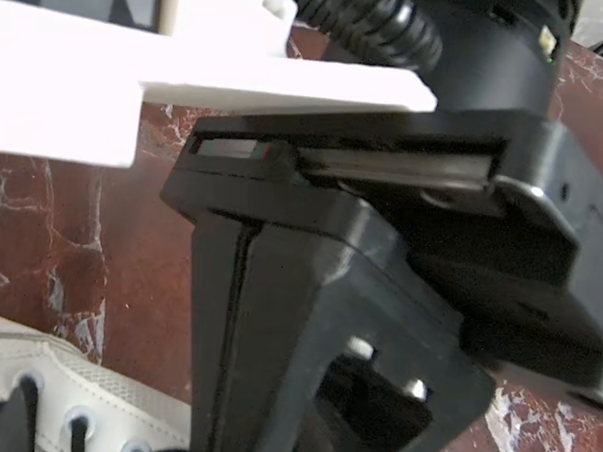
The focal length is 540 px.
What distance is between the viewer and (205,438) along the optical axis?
4.87 inches

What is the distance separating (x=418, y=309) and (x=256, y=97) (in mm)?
56

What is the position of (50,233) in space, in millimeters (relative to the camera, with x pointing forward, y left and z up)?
(234, 115, -5)

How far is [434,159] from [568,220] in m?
0.022

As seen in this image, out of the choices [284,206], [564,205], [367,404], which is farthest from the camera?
[367,404]

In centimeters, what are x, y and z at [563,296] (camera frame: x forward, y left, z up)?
(10.6, -4.1, -0.9)

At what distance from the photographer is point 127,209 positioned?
0.259 meters

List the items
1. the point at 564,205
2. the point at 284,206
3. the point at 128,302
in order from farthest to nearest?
the point at 128,302
the point at 284,206
the point at 564,205

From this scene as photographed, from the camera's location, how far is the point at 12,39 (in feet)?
0.212

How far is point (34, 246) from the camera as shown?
0.228m

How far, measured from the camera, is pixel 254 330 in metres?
0.118

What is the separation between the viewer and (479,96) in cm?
12.8

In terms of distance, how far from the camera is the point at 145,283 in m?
0.250

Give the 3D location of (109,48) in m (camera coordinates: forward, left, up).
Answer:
(0.074, 0.028, 0.024)

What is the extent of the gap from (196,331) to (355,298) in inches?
1.61

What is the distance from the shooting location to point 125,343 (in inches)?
9.23

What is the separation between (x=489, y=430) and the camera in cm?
31.3

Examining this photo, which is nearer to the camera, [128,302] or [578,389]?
[578,389]

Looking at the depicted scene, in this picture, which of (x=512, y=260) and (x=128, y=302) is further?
(x=128, y=302)

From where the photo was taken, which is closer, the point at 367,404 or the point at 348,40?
the point at 348,40

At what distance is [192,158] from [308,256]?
0.187 feet

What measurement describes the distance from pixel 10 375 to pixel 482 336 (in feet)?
0.427

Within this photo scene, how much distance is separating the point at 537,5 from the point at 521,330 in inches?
2.75
